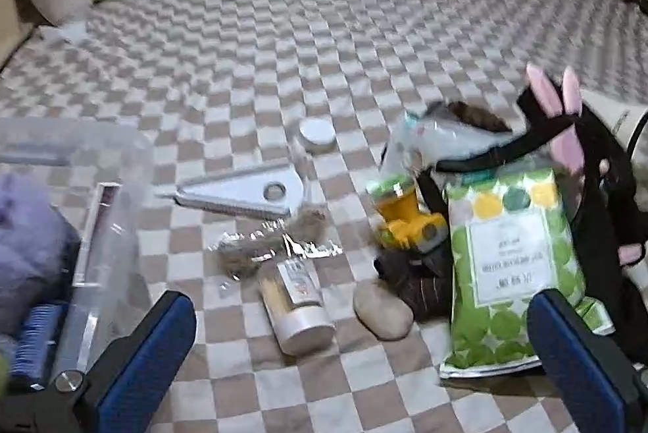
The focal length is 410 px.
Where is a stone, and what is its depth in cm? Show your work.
Position in the image: (383, 308)
Endpoints: (366, 327), (394, 294)
Size in pixels = √((394 - 366)² + (327 - 294)²) = 43 px
Real size ≈ 4.0 cm
Distance = focal length · real size / size in pixels = 410 · 4.0 / 43 = 38.1 cm
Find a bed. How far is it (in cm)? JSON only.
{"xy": [298, 420], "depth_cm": 28.4}
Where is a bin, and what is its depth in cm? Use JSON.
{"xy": [100, 189], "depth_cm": 23.1}
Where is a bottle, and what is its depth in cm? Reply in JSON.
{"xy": [298, 308], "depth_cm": 32.5}
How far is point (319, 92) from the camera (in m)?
0.624
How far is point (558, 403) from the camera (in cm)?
29.6
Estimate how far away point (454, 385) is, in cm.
31.5
